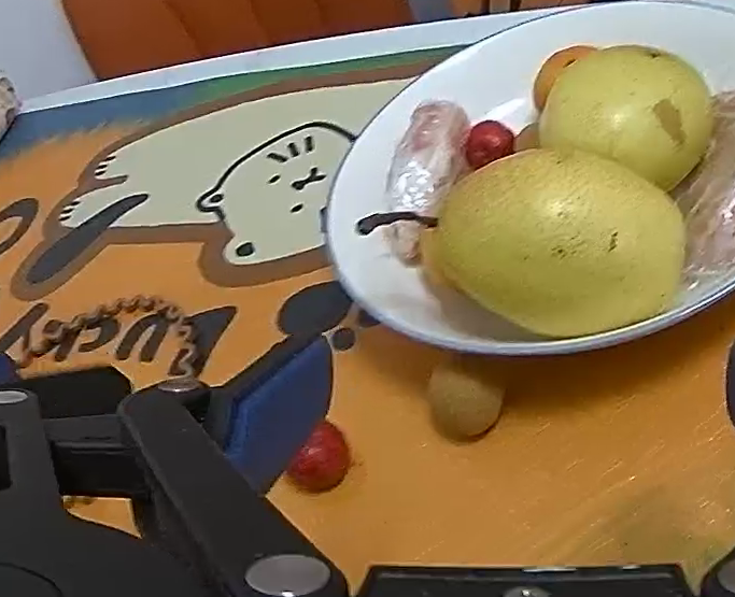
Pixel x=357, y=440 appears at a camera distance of 30.4 cm.
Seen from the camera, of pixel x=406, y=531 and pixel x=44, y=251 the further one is pixel x=44, y=251.
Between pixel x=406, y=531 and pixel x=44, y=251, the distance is 35.0 cm.
